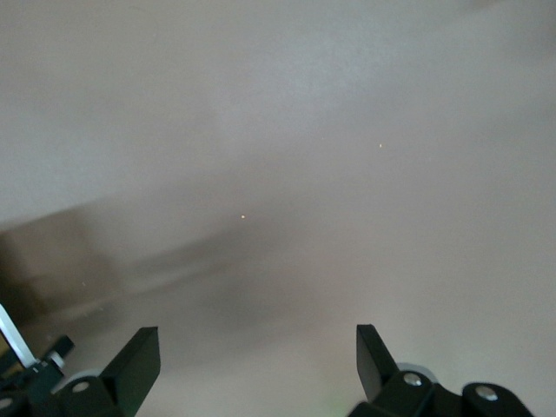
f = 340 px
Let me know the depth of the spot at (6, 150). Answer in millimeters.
527 mm.
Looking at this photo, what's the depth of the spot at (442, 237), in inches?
21.9 in.
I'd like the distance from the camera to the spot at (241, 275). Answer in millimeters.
580 mm.
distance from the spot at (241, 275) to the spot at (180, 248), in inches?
4.4 in.
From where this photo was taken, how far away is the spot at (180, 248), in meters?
0.568 m.
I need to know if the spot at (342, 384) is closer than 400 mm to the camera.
No.
